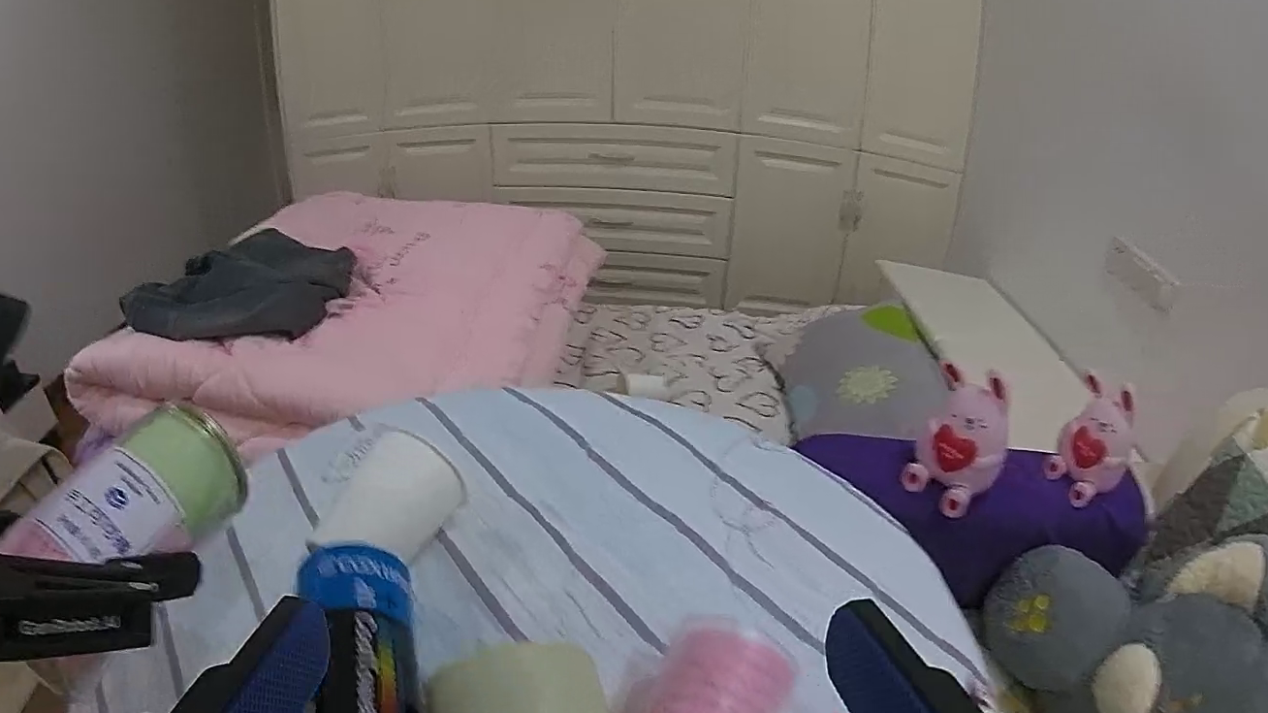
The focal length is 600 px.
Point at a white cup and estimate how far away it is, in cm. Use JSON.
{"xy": [396, 498], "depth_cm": 32.4}
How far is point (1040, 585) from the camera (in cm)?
53.3
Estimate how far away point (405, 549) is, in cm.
32.5
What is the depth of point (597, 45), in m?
1.528
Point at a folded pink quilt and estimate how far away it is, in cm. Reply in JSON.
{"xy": [352, 323], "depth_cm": 95.4}
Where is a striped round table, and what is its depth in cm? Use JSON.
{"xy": [681, 507], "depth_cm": 38.7}
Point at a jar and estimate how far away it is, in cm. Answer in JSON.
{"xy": [139, 493], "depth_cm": 18.4}
